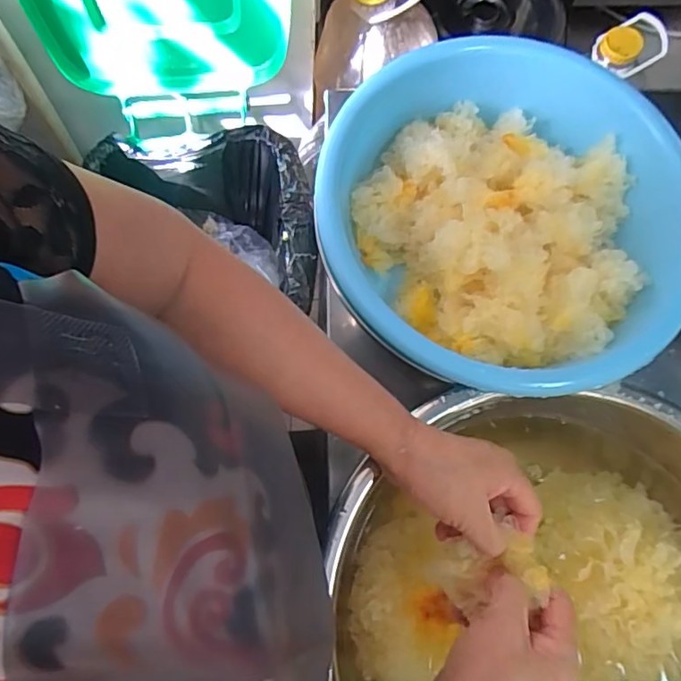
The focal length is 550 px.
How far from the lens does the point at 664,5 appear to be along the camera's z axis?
1552 millimetres

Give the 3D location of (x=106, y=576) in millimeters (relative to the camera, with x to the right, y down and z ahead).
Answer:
(-76, 76, 170)

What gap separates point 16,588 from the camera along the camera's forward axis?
152 millimetres

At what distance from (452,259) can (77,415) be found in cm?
38.7

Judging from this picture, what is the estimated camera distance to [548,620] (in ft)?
1.227

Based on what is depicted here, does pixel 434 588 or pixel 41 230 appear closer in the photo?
pixel 41 230

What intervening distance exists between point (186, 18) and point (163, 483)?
0.829 m

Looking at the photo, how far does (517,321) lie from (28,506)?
0.415 m

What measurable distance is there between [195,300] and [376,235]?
0.858 feet

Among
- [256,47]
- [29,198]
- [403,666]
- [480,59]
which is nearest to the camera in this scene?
[29,198]

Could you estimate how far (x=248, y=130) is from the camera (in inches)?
37.06

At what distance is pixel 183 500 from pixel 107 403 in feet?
0.147

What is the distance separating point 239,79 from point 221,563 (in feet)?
2.880

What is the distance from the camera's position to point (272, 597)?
0.752 feet

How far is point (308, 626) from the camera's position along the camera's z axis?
0.251 metres

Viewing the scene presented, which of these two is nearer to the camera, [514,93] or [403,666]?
[403,666]

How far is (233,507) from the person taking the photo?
0.718ft

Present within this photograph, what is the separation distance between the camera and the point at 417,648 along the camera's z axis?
1.464ft

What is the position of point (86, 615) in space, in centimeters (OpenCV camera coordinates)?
(-7.9, 8.5, 16.4)

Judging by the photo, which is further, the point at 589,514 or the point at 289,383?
the point at 589,514

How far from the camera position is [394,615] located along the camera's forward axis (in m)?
0.447

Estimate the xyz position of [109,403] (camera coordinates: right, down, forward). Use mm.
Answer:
(-82, 22, 188)

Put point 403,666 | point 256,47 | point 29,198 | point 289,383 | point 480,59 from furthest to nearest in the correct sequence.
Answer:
point 256,47 > point 480,59 > point 403,666 > point 289,383 > point 29,198
